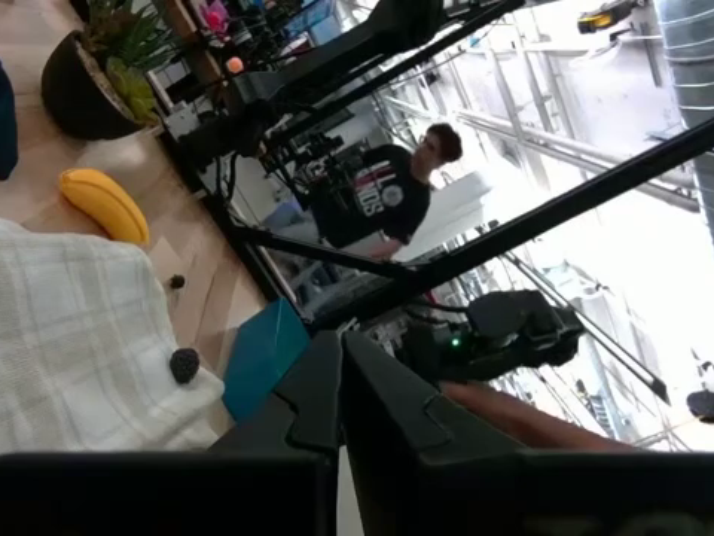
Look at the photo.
Would the right arm have the shorter reach to the banana, if arms stood at the photo's left and right edges?
no
Sorting detections by x ascending, would the banana come after or before an object sitting exactly at the image centre?
before
